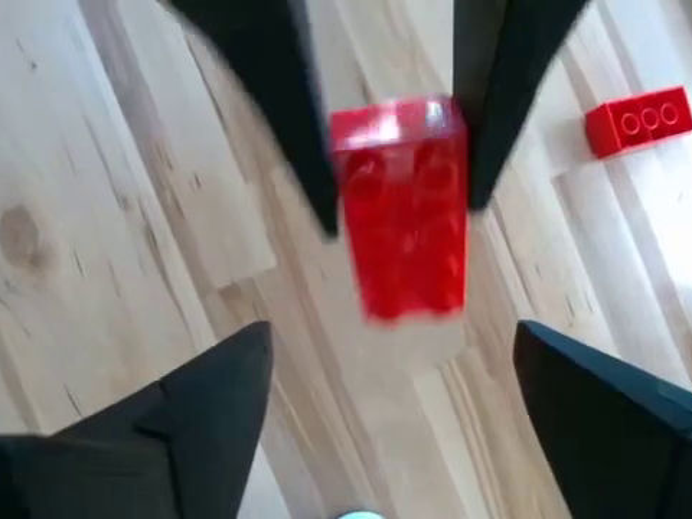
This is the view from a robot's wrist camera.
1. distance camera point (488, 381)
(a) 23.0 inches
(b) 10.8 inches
b
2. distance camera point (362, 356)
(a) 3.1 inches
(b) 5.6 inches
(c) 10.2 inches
c
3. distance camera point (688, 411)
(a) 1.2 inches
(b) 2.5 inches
b
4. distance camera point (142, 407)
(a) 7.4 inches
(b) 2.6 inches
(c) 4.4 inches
b
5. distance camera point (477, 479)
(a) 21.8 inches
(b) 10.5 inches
b
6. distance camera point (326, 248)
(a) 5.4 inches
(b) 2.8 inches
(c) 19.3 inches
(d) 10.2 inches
d
